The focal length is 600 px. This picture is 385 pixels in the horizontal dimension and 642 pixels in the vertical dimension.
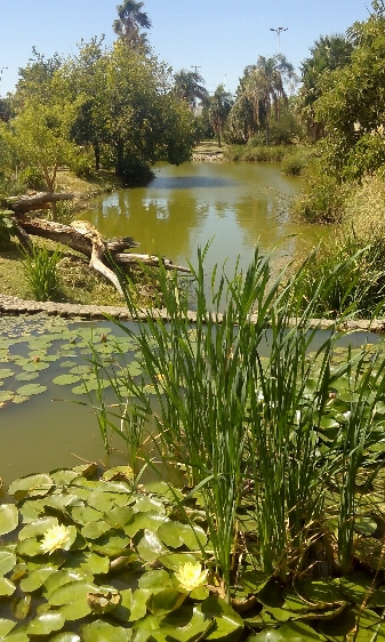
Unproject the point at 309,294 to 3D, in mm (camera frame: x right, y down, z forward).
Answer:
(1110, -257, 5716)

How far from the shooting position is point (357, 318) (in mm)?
5519

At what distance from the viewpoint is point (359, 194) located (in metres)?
8.69

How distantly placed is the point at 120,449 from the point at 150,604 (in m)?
1.27

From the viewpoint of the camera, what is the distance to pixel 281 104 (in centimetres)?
3735

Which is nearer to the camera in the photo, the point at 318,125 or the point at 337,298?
the point at 337,298

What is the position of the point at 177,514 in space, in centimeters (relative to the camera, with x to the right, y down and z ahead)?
(-6, 73, 228)

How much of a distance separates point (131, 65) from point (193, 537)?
20487 millimetres

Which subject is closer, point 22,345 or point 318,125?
point 22,345

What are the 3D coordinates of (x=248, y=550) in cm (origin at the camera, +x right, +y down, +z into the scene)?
(18, 74, 195)

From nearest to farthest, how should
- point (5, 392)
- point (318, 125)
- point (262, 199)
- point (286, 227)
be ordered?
point (5, 392) < point (286, 227) < point (262, 199) < point (318, 125)

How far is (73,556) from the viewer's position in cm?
213

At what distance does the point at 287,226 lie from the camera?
12133mm

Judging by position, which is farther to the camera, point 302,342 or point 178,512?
point 178,512

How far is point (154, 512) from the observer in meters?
2.23

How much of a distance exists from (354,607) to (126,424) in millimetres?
1301

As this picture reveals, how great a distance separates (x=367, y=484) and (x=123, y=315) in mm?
3523

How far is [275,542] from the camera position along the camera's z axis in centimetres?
183

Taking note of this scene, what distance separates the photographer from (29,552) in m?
2.08

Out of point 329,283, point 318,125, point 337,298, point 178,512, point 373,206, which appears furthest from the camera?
point 318,125

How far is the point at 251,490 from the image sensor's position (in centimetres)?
231

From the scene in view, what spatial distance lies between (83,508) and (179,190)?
17284 mm

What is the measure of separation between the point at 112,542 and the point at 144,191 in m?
17.1
